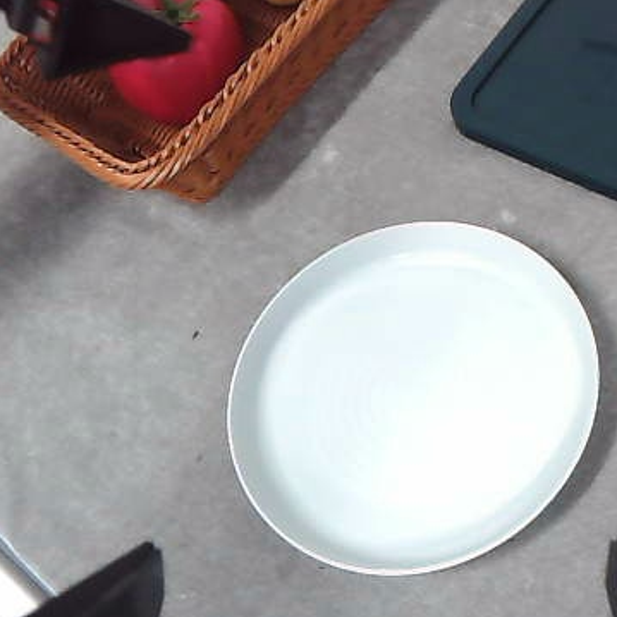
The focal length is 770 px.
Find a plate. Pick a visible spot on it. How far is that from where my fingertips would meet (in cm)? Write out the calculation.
Where the fingertips would meet: at (391, 565), depth ≈ 12.3 cm
Plate: at (415, 397), depth ≈ 38.6 cm
Forward = object depth − fingertip depth = 38.6 − 12.3 = 26.3 cm
Right of the fingertips ≈ 1.4 cm
Down from the fingertips ≈ -2.0 cm
Distance = √(forward² + right² + down²) = √(26.3² + 1.4² + (-2.0)²) = 26.4 cm
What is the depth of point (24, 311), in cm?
49.5
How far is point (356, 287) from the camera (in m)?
0.42
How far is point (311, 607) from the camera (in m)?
0.36
